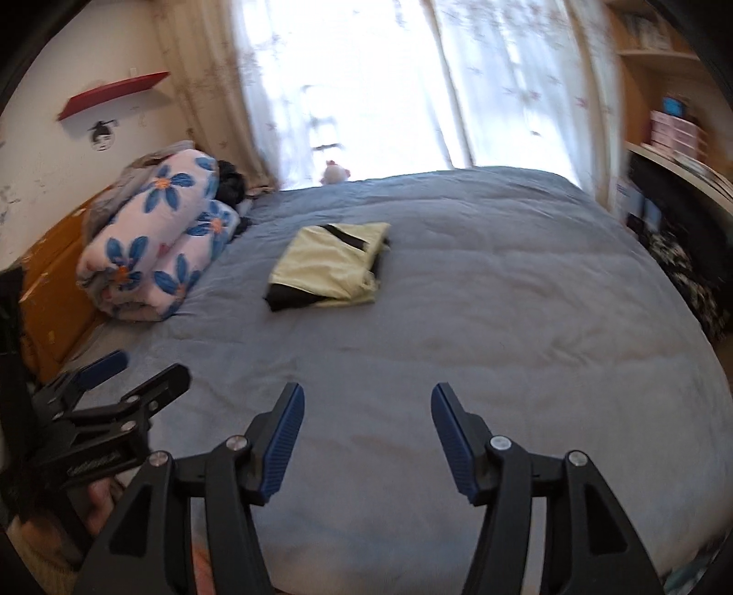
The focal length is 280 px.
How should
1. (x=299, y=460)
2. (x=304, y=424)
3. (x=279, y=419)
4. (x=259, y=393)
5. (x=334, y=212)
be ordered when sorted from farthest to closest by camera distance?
(x=334, y=212) > (x=259, y=393) > (x=304, y=424) > (x=299, y=460) > (x=279, y=419)

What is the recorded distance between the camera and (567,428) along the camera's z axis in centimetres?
29.4

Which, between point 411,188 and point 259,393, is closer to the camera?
point 259,393

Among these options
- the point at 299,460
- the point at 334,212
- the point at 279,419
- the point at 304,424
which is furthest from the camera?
the point at 334,212

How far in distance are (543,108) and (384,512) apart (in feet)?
5.22

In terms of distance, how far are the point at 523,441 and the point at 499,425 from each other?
44 millimetres

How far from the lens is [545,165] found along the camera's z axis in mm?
1040

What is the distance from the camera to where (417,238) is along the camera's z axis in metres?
0.75

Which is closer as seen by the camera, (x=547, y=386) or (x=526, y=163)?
(x=547, y=386)

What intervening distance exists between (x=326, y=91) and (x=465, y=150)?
78.6 centimetres

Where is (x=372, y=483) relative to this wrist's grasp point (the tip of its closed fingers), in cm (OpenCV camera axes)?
(0.4, 17.7, 17.7)

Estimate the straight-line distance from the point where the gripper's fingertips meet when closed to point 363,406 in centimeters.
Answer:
29.3

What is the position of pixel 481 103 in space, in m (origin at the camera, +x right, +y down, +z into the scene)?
(0.515, -0.962, 0.921)

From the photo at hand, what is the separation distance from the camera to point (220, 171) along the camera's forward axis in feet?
3.62

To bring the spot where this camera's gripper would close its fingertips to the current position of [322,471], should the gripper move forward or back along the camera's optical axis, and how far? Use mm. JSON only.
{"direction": "forward", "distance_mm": 197}

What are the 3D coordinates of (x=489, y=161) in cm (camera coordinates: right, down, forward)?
(60.3, -75.8, 113.4)

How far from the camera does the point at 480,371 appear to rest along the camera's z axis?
0.41 m

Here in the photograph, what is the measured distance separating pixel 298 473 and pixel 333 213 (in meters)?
0.91

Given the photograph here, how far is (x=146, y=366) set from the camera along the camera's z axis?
1.919 feet

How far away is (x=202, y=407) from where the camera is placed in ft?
1.47

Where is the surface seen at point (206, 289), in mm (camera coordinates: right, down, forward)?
(-541, -85, 821)

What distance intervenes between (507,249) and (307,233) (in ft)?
1.87

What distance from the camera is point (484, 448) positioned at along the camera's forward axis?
0.07 meters

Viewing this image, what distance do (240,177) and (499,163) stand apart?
50.58 inches

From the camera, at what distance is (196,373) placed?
52.7cm

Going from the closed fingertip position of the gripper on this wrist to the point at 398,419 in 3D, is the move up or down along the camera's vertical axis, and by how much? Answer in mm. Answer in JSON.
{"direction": "down", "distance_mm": 112}

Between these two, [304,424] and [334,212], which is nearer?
[304,424]
